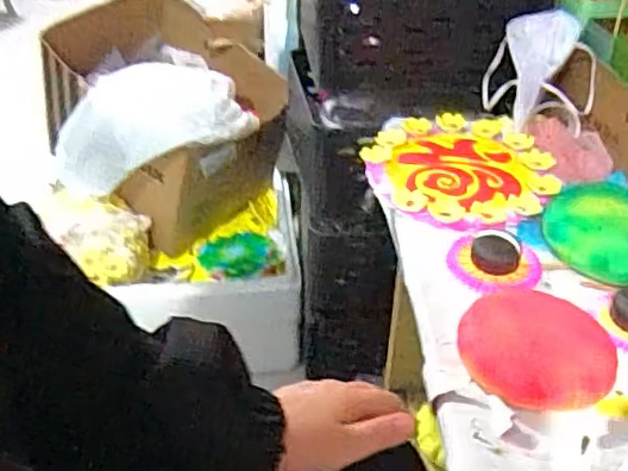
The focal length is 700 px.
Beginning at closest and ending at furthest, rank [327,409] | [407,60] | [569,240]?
[327,409] → [569,240] → [407,60]

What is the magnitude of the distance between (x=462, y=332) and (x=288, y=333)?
0.64 meters

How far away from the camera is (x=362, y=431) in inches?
17.26

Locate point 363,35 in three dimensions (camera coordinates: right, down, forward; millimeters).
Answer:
(55, -225, 783)

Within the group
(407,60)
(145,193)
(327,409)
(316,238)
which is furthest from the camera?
(145,193)

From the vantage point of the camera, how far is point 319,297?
102.3 cm

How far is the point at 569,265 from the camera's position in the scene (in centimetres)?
60.1

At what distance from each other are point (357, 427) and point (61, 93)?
85.5cm

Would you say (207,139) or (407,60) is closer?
(407,60)

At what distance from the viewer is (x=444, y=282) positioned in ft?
1.91

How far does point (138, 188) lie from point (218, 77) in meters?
0.22

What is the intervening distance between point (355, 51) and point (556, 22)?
222 millimetres

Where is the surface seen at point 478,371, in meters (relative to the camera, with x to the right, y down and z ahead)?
(0.115, 0.095, 0.483)

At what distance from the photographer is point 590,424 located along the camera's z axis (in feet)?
1.54

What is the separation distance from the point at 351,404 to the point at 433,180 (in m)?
0.31

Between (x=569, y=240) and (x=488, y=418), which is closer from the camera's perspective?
(x=488, y=418)

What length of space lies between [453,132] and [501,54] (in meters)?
0.10

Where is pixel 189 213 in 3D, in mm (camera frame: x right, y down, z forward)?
(-208, -37, 1180)

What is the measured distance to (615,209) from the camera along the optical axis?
601 mm

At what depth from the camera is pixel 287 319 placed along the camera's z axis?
1.13m

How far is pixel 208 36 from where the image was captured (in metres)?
1.23

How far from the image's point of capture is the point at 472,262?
594 millimetres

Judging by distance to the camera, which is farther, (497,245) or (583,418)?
(497,245)
